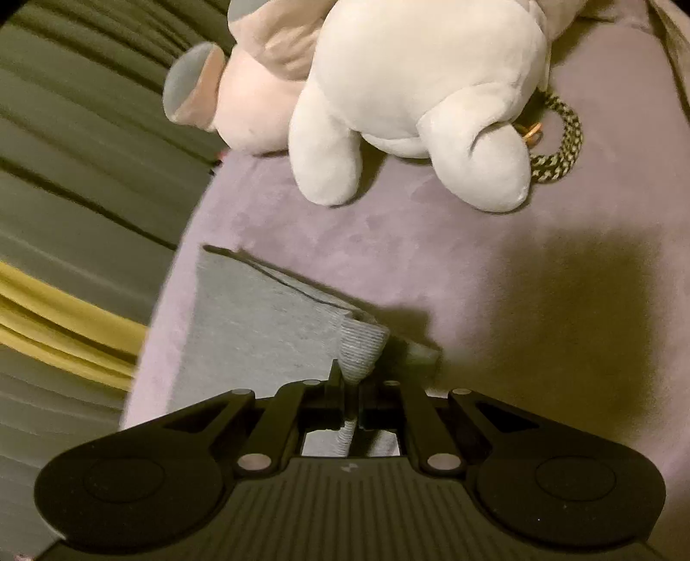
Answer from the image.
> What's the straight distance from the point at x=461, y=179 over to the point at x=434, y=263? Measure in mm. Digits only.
51
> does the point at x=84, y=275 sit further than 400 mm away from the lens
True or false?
true
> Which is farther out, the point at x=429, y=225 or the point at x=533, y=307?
point at x=429, y=225
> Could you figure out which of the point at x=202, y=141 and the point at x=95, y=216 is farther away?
point at x=202, y=141
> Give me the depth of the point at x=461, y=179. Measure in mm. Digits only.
148
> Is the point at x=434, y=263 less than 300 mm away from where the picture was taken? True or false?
true
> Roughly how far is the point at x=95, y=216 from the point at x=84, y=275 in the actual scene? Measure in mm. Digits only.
207
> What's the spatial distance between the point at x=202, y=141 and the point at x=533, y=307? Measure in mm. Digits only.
1279
